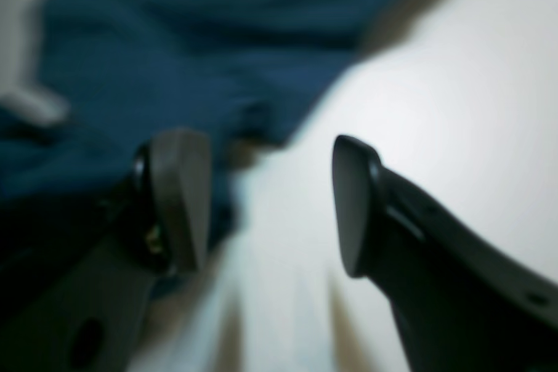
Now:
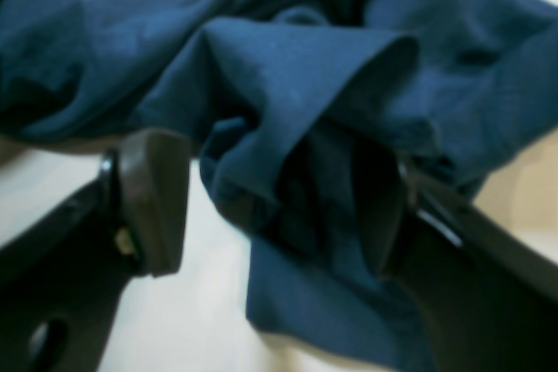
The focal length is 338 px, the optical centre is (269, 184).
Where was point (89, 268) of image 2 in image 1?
on the gripper
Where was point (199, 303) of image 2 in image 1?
out of view
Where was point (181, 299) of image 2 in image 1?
out of view
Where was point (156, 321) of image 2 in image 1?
out of view
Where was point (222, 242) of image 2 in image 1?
out of view
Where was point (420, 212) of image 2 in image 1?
on the gripper
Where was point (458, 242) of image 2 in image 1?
on the gripper
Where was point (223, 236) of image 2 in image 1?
out of view
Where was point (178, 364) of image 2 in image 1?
out of view
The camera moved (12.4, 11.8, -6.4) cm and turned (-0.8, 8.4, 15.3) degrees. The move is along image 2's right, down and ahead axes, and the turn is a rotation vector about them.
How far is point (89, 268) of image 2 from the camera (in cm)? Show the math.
In image 1: it moves with the camera, so can't triangulate
Depth ≈ 7.4 cm
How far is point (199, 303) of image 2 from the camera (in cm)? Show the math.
In image 1: out of view, so can't triangulate
Depth ≈ 18.5 cm
